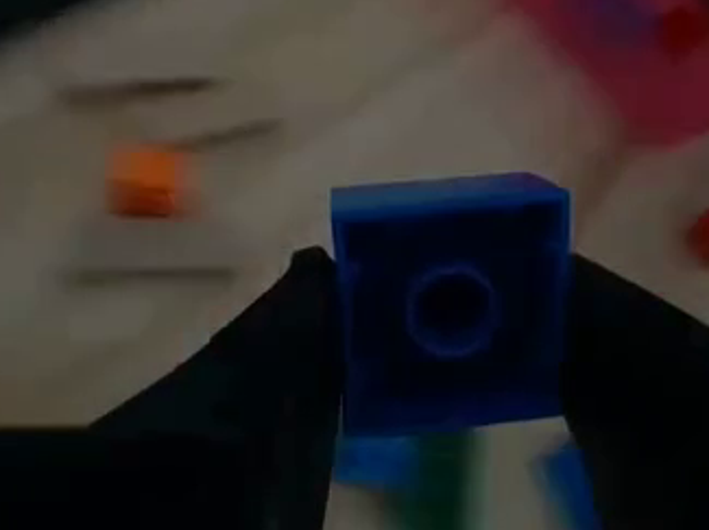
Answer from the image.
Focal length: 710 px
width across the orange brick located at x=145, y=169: 34 mm
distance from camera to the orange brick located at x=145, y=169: 316 mm
